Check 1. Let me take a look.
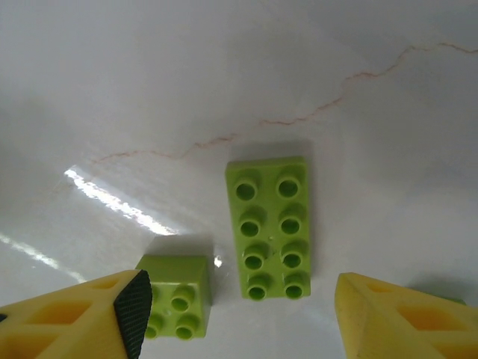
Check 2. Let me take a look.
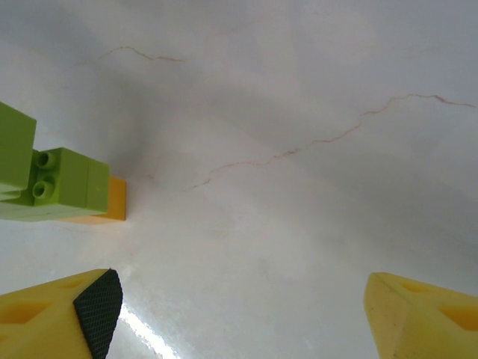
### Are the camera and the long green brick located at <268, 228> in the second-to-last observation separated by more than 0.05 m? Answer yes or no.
Yes

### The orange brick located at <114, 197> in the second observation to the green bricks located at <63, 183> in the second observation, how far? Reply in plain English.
The 3D distance between the orange brick located at <114, 197> in the second observation and the green bricks located at <63, 183> in the second observation comes to 0.062 m.

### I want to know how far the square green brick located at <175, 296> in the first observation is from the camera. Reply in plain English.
From the lens, the square green brick located at <175, 296> in the first observation is about 0.124 m away.

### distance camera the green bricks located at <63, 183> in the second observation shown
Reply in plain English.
The camera is separated from the green bricks located at <63, 183> in the second observation shown by 0.156 m.

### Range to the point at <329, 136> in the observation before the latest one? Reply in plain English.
Measured from the camera, the point at <329, 136> in the observation before the latest one is 0.115 m away.

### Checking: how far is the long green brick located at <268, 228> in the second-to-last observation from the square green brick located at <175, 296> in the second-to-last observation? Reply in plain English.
A string stretched from the long green brick located at <268, 228> in the second-to-last observation to the square green brick located at <175, 296> in the second-to-last observation would measure 0.049 m.

